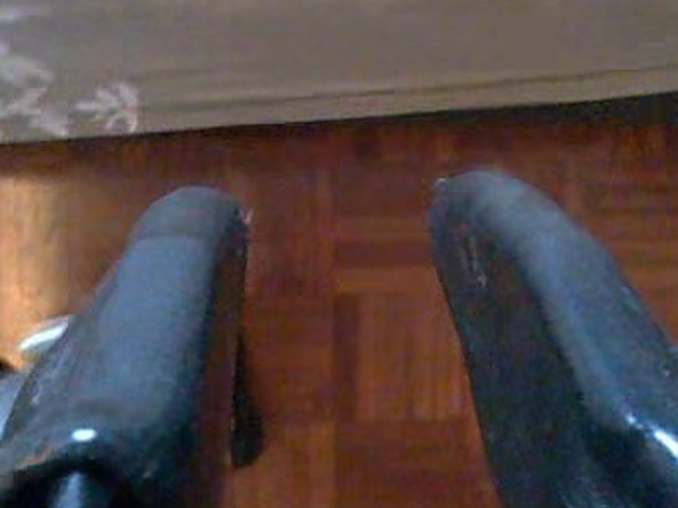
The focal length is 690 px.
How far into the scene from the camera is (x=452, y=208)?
9.1 centimetres

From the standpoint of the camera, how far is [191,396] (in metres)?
0.06

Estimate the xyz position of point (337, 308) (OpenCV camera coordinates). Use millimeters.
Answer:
(-1, 54, 676)

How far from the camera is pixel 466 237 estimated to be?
0.09m

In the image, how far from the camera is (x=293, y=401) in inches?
27.71

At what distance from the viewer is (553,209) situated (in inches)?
3.11

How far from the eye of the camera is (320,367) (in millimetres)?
694

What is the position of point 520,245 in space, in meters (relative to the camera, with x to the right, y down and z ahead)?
(0.020, -0.001, 0.073)

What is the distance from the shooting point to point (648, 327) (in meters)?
0.06

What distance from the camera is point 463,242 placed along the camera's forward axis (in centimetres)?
8.8

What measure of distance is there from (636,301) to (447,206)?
0.03 meters

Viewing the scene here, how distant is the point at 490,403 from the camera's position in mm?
79

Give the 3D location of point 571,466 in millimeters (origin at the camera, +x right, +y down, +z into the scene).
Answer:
(21, 19, 60)
